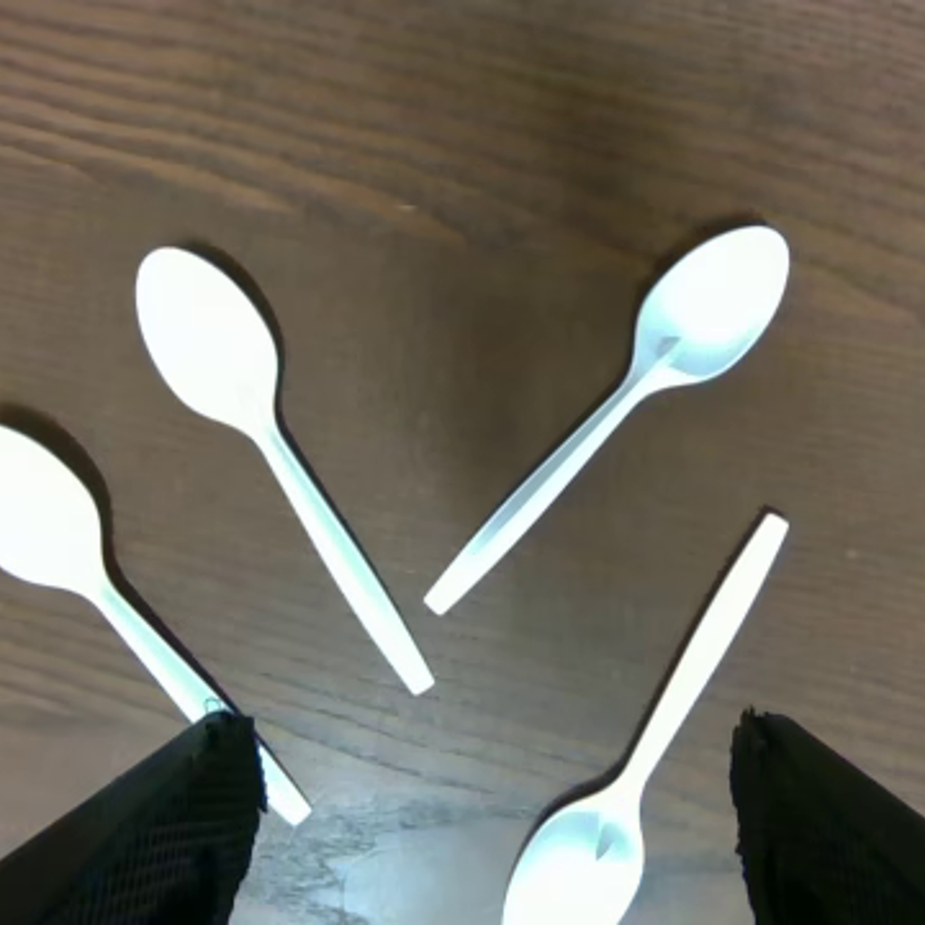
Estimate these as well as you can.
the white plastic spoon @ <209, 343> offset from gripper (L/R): 0.09 meters to the left
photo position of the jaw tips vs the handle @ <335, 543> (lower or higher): lower
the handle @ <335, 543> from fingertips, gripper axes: 0.05 meters to the left, 0.07 meters down, 0.17 meters forward
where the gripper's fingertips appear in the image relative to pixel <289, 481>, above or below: below
